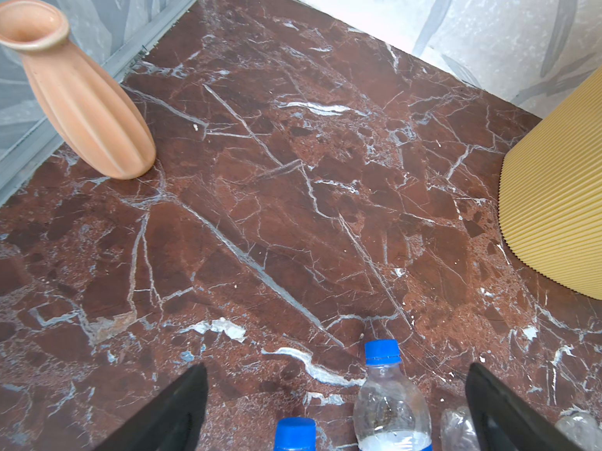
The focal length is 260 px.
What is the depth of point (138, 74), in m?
0.309
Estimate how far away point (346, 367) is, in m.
0.249
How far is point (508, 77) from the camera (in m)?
0.460
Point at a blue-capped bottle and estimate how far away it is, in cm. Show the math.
Position in the image: (390, 413)
Edges: (354, 409), (425, 400)
Size in the image = √((425 − 354)² + (409 − 400)²) = 72 px
Physical size ≈ 5.8 cm
Distance from the camera = focal length × physical size ÷ size in the image = 260 × 5.8 ÷ 72 = 20.9 cm
